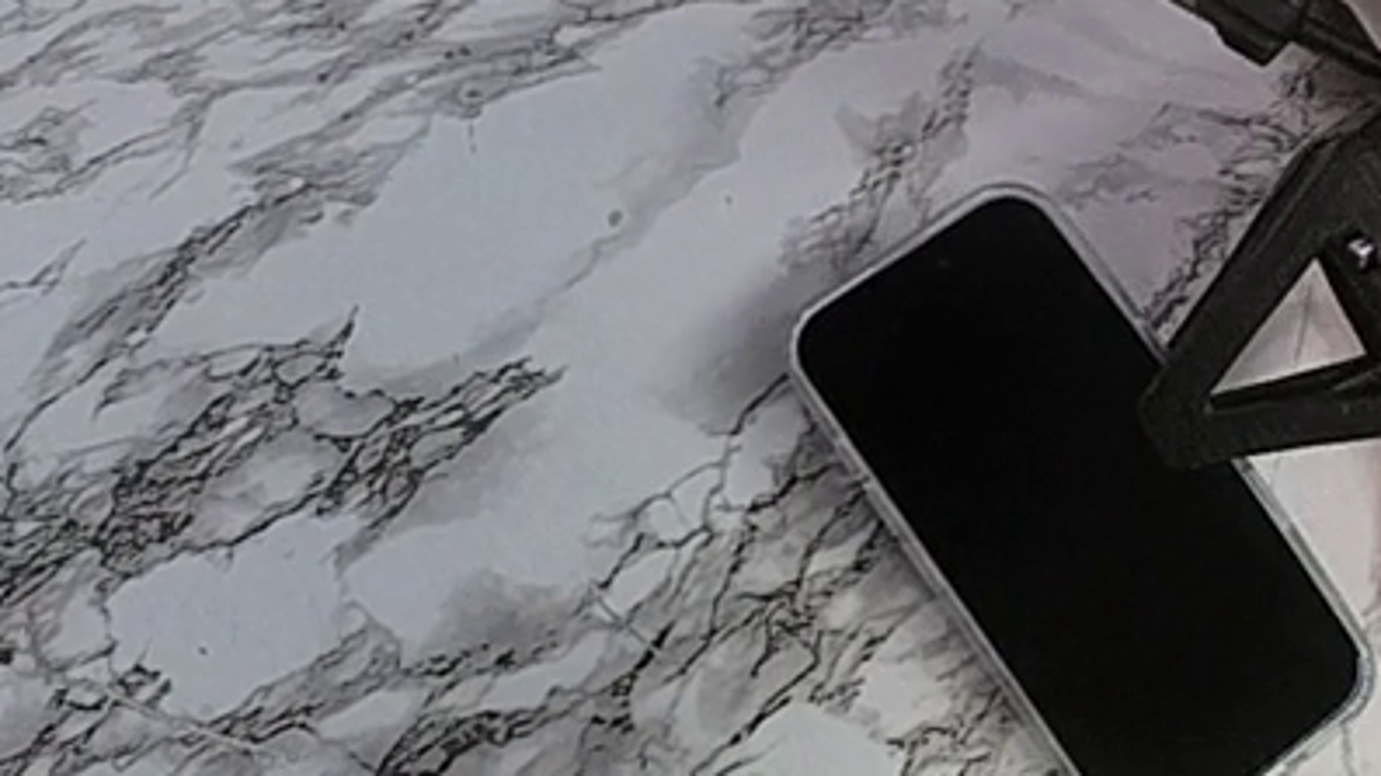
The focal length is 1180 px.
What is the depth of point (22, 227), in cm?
29.4
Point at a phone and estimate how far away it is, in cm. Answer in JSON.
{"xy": [1139, 596], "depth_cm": 25.0}
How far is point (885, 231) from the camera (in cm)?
33.7
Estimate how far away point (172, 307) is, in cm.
28.7
